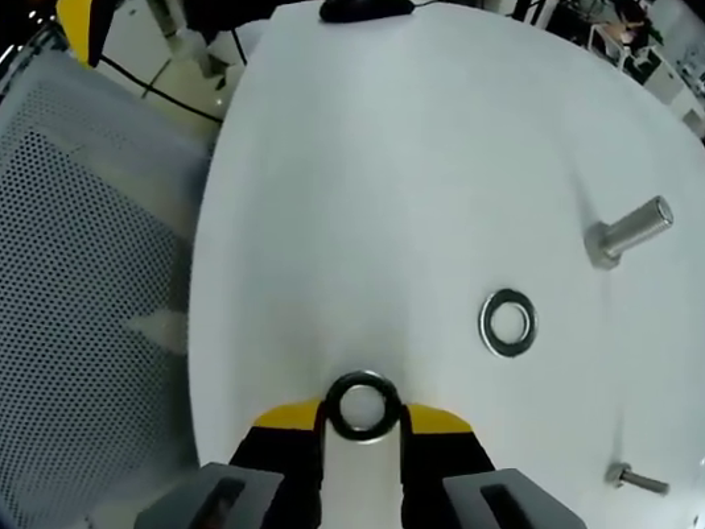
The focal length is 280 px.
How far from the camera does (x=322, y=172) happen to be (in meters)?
0.153

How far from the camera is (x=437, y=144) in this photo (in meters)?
0.157

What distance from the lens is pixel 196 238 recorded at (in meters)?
0.145

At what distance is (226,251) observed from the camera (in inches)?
5.55

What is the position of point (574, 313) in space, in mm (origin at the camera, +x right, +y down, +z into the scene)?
(129, 26, 123)

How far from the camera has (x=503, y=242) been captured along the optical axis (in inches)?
5.40

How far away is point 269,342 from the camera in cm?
12.6

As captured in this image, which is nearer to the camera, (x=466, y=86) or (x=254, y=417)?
(x=254, y=417)

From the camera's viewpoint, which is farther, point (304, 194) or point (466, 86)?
point (466, 86)

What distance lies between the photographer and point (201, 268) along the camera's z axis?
13.9 centimetres

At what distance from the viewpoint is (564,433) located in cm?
10.2

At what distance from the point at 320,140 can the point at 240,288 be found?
0.099 meters

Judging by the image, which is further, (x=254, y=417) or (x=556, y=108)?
(x=556, y=108)

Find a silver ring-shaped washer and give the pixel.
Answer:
(361,405)

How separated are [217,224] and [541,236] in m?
0.188

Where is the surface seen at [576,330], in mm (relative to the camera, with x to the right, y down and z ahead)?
(129, 35, 120)

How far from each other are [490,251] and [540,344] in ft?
0.190

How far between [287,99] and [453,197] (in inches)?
5.31
